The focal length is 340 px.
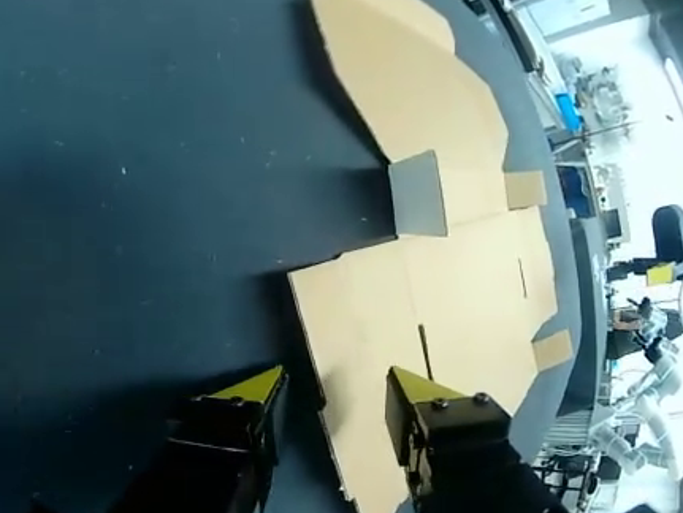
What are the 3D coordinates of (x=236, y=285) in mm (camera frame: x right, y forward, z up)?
(-35, 109, -10)

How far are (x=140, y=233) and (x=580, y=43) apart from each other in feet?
16.43

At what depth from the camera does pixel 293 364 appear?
0.12 m

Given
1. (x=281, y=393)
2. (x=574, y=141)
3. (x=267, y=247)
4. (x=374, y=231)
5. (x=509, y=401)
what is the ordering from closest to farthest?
(x=281, y=393)
(x=267, y=247)
(x=374, y=231)
(x=509, y=401)
(x=574, y=141)

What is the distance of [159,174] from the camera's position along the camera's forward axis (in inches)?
3.72

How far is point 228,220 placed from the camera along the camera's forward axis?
11.0cm

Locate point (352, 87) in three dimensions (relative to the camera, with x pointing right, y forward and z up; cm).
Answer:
(0.6, 16.0, 8.9)

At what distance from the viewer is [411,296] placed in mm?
170

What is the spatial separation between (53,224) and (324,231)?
10.3 cm

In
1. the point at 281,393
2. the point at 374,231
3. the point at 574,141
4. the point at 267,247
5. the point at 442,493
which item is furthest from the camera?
the point at 574,141

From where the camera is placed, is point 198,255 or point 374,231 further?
point 374,231

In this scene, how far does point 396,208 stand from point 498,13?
1.50 meters

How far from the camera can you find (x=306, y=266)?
0.13m

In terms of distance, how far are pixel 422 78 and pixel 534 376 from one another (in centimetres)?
32.3

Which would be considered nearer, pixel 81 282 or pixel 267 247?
pixel 81 282

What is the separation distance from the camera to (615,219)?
3.15 m

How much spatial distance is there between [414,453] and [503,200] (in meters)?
0.27

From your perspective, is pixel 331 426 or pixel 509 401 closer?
pixel 331 426

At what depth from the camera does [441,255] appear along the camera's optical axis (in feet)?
0.64

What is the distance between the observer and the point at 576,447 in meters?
1.36

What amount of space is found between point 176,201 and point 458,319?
6.86 inches

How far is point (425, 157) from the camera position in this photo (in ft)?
0.44

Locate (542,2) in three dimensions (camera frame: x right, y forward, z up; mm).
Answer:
(2147, 2268, 2697)
